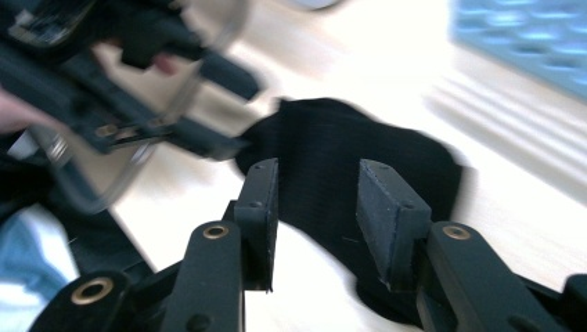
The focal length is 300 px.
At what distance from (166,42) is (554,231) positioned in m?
0.223

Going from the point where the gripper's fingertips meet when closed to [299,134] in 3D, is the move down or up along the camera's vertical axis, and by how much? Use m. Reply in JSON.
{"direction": "up", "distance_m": 0.026}

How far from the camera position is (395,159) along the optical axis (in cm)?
17.3

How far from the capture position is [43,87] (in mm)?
126

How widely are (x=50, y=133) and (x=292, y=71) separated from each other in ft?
0.840

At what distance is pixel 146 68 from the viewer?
0.175 meters

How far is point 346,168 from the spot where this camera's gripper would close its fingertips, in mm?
73

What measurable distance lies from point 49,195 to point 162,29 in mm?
253

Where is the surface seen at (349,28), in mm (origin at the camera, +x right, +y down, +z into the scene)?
(39, -96, 209)

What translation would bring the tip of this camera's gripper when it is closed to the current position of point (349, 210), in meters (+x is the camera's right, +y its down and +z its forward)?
(0.025, 0.020, 0.066)

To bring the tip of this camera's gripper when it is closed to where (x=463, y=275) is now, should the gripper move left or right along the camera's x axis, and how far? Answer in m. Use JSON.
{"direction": "right", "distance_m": 0.023}

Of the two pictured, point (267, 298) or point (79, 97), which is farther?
point (267, 298)

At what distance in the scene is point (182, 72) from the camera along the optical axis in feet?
0.836

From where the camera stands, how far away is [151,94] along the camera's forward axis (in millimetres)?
263

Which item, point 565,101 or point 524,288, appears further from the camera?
point 565,101

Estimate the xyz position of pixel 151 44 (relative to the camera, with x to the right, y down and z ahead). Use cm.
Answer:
(-7.7, -6.6, 16.3)

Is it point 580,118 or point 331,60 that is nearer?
point 580,118

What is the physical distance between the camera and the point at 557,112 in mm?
156

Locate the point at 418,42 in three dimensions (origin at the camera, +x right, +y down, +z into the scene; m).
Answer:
(0.080, -0.078, 0.190)

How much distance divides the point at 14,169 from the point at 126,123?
267 mm

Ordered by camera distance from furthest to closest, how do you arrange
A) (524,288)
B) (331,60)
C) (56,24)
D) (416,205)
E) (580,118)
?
(331,60), (580,118), (56,24), (416,205), (524,288)

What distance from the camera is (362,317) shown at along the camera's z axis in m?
0.169

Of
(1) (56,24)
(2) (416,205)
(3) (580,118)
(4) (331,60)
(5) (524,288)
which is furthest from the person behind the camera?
(4) (331,60)

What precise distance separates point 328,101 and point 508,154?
0.106 metres

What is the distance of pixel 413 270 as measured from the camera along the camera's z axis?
0.077 m

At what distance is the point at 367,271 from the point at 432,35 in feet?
0.492

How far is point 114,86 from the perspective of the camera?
0.141 meters
